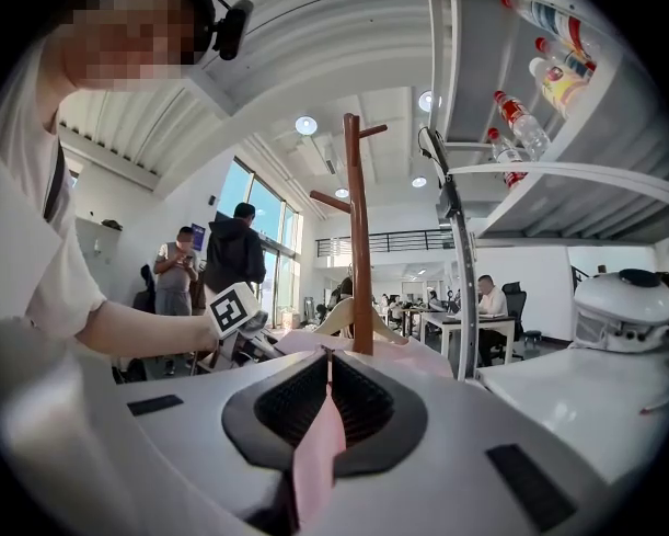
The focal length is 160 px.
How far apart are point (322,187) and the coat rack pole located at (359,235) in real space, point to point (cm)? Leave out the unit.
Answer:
572.8
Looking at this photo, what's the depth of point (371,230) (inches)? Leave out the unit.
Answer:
236.9
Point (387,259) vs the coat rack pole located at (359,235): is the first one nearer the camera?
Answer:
No
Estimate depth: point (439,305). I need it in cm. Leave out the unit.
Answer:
325.0
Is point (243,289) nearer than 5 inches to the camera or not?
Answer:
No
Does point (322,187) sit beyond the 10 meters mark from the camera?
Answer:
No
